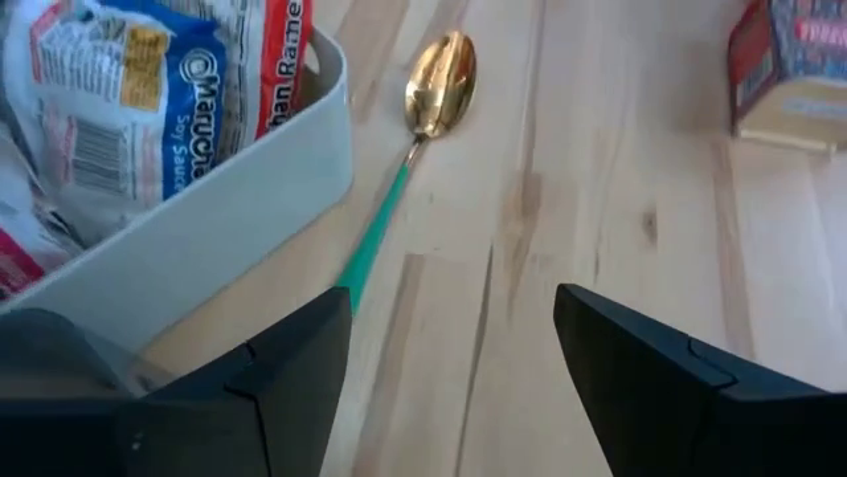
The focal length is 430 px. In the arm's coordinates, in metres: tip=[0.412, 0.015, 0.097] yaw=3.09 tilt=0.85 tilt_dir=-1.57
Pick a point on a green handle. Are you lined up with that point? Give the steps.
Green handle: pixel (357, 270)
Going straight down, the gripper lands at: (458, 381)
Gap right in the picture ~ -0.051 m
Gap up in the picture ~ 0.055 m
Picture right, in the arm's axes = (cos(yaw), sin(yaw)) = (cos(3.09), sin(3.09)) = (-0.999, 0.052)
Picture up, in the arm's axes = (-sin(yaw), cos(yaw)) = (-0.052, -0.999)
Move = gap right * picture right + gap up * picture up = -0.051 * (-0.999, 0.052) + 0.055 * (-0.052, -0.999) = (0.048, -0.058) m
Target = tip + move = (0.412, 0.015) + (0.048, -0.058) = (0.460, -0.043) m
Distance to move = sqrt(0.048**2 + (-0.058)**2) = 0.075 m
Lined up (within 0.02 m)? 0.075 >= 0.02, so no
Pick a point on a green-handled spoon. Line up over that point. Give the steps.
Green-handled spoon: pixel (442, 81)
Going straight down, the gripper lands at: (458, 381)
Gap right in the picture ~ -0.004 m
Gap up in the picture ~ 0.166 m
Picture right, in the arm's axes = (cos(yaw), sin(yaw)) = (cos(3.09), sin(3.09)) = (-0.999, 0.052)
Picture up, in the arm's axes = (-sin(yaw), cos(yaw)) = (-0.052, -0.999)
Move = gap right * picture right + gap up * picture up = -0.004 * (-0.999, 0.052) + 0.166 * (-0.052, -0.999) = (-0.005, -0.166) m
Target = tip + move = (0.412, 0.015) + (-0.005, -0.166) = (0.407, -0.151) m
Distance to move = sqrt((-0.005)**2 + (-0.166)**2) = 0.166 m
Lined up already (within 0.02 m)? 0.166 >= 0.02, so no
